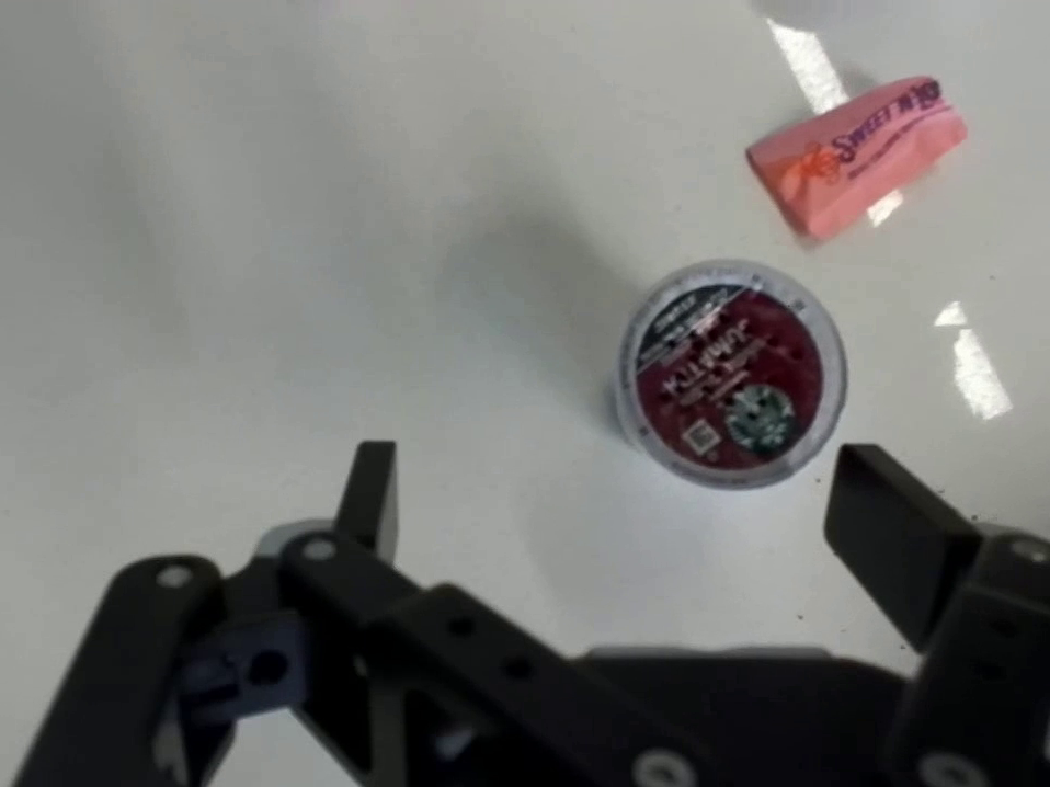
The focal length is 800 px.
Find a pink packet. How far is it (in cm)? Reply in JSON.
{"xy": [831, 162], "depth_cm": 22.0}
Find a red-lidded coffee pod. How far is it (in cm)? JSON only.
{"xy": [733, 368], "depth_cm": 17.8}
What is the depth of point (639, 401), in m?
0.177
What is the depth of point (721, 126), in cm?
23.0
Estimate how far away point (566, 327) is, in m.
0.225
